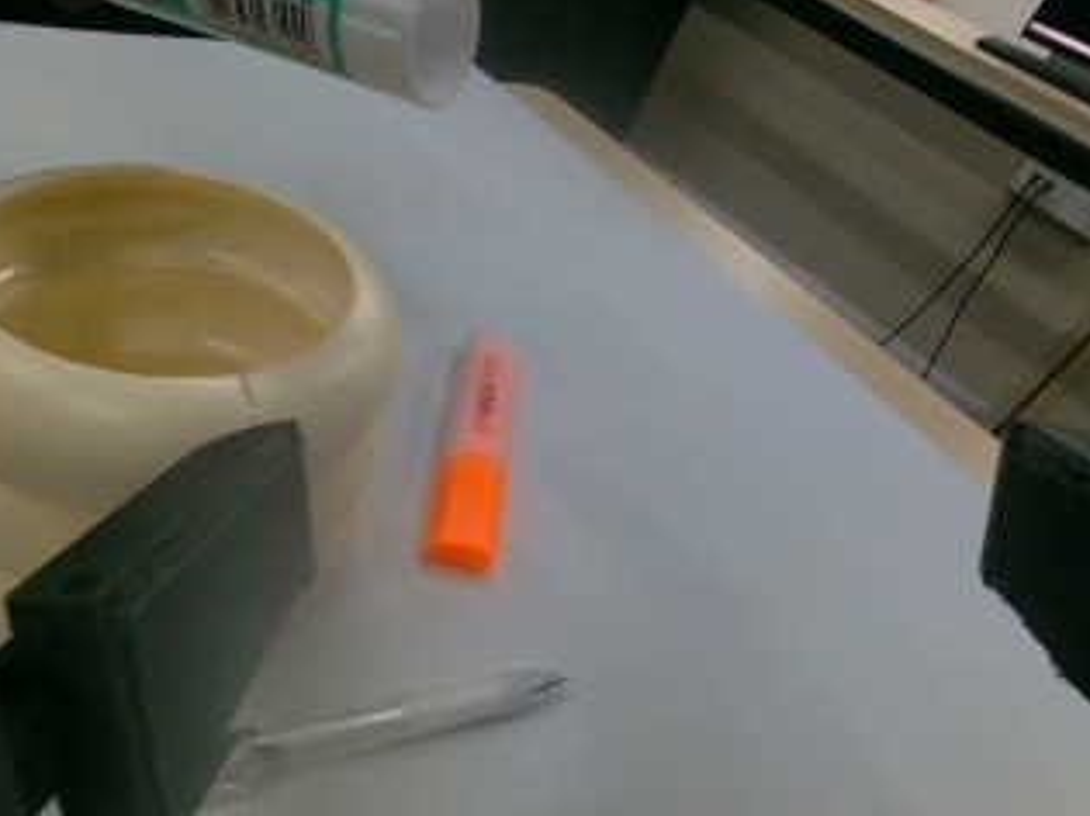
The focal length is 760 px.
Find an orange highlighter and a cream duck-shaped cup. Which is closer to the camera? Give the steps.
Orange highlighter: pixel (461, 537), depth ≈ 24.5 cm
Cream duck-shaped cup: pixel (126, 309), depth ≈ 20.9 cm
Comparison: 20.9 < 24.5
Answer: cream duck-shaped cup
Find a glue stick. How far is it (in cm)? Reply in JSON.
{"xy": [389, 36], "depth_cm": 13.0}
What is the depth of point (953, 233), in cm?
140.3
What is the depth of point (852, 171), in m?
1.509
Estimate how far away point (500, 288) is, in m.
0.382
